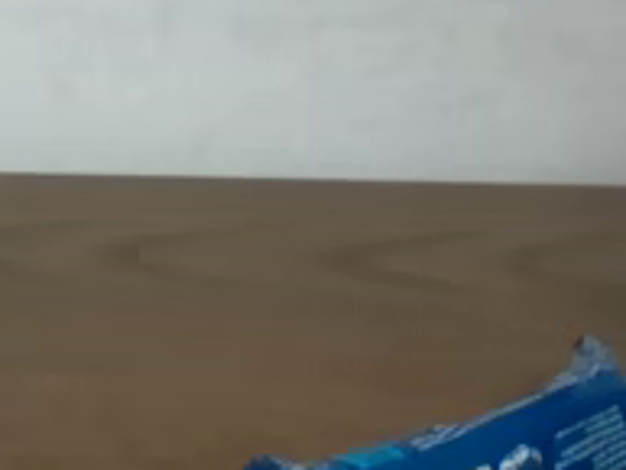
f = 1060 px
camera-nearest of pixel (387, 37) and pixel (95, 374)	pixel (95, 374)
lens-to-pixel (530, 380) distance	462 millimetres
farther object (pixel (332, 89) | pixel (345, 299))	pixel (332, 89)
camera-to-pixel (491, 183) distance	653 millimetres
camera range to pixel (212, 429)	394 millimetres
